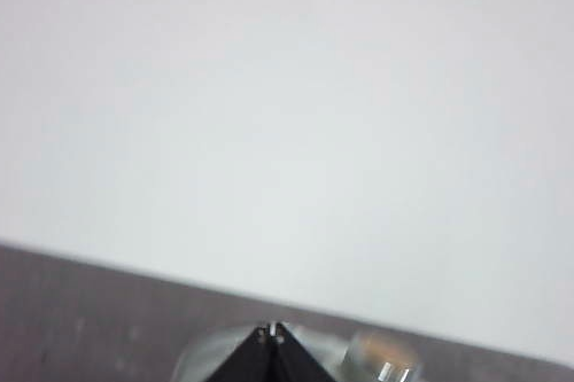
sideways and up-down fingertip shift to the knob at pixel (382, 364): right: 62 mm / down: 101 mm
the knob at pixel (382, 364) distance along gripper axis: 145 mm
